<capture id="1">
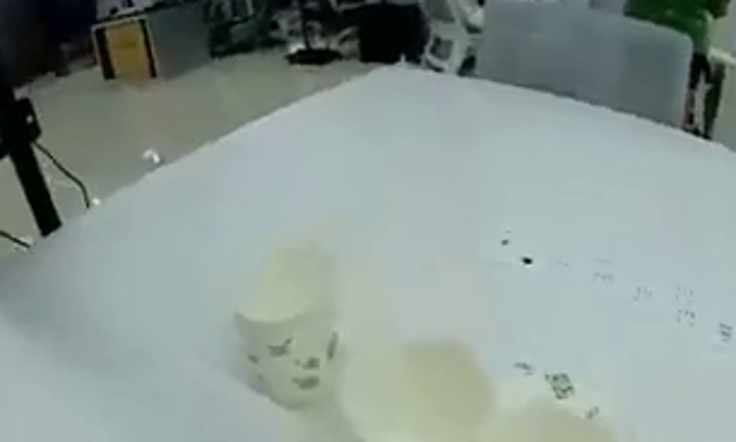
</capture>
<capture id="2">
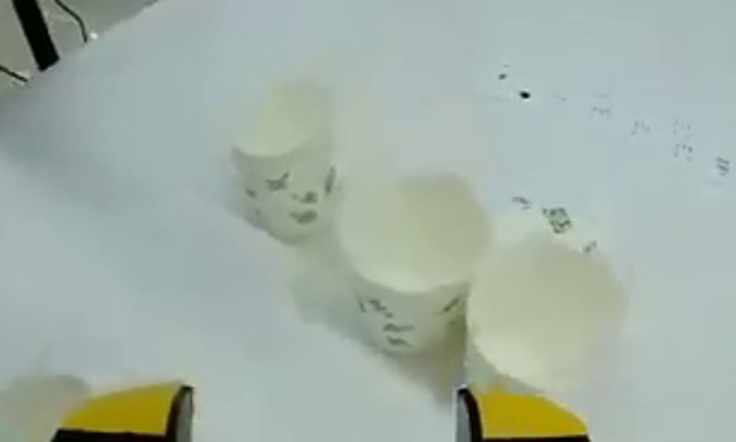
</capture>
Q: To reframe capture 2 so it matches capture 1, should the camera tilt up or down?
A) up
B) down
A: A)
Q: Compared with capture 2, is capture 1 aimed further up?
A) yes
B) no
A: A)
